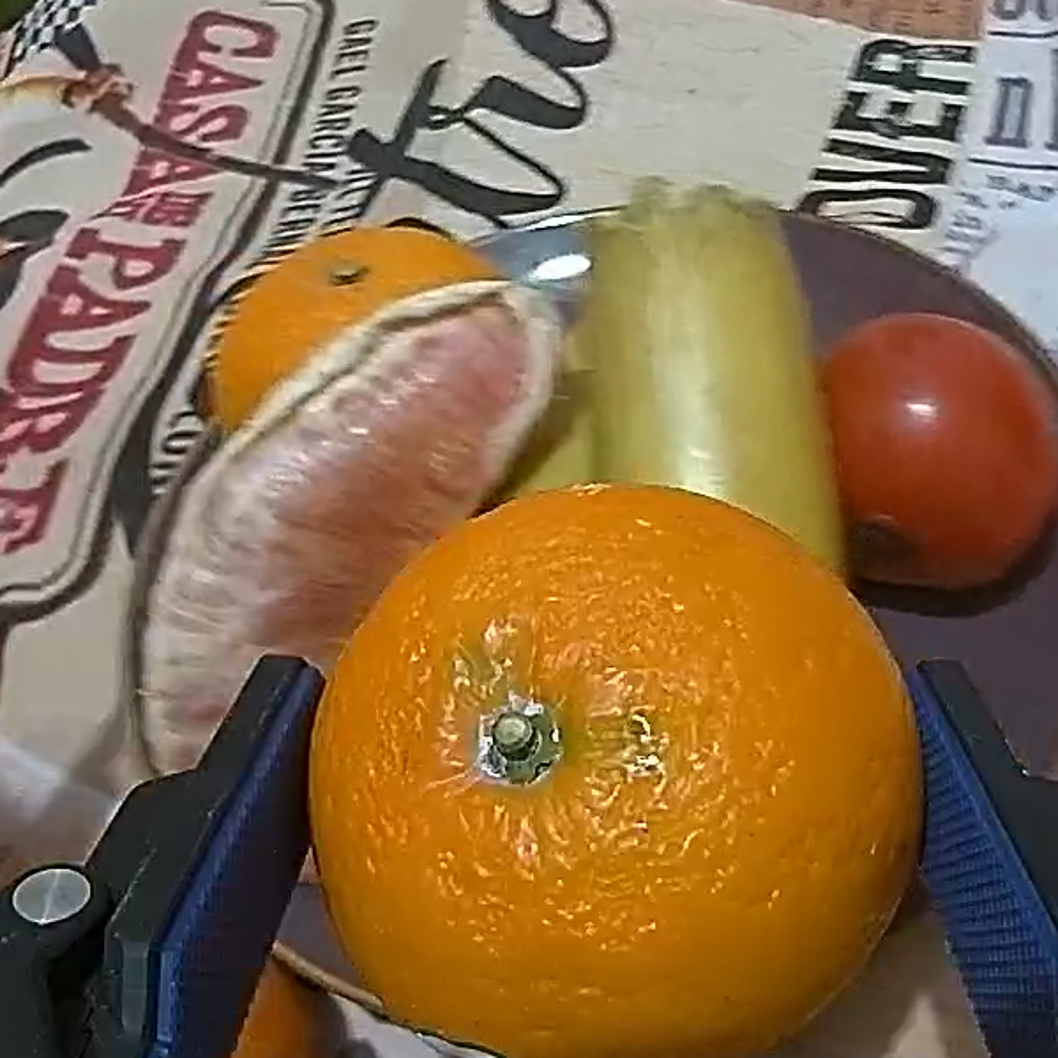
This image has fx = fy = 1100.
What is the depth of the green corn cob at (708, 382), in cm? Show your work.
Actual span: about 3.9 cm
Opposite edges: (582, 400), (818, 367)
Apparent span = sqrt((818 - 582)^2 + (400 - 367)^2) = 238 px
Distance = focal length * actual span / apparent span = 1100 * 3.9 / 238 = 18.0 cm
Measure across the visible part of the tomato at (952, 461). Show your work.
Actual span: about 4.8 cm
Opposite edges: (929, 313), (973, 590)
Apparent span = sqrt((973 - 929)^2 + (590 - 313)^2) = 280 px
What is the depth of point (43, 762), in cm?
20.5
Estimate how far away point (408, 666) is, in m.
0.099
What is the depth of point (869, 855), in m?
0.091
